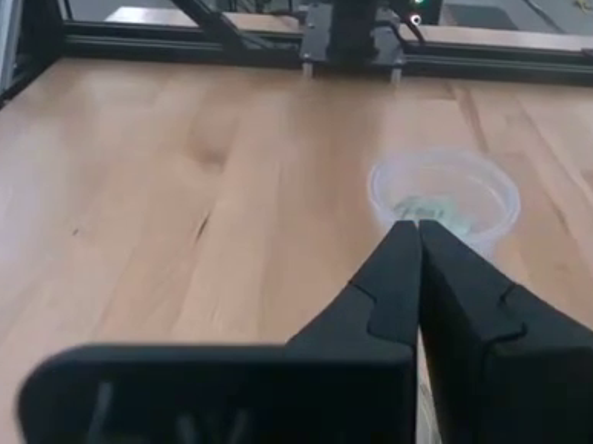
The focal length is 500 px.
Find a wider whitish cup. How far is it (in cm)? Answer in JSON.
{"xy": [440, 199], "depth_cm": 40.3}
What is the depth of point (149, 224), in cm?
36.9
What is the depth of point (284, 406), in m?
0.04
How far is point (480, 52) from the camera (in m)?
0.67
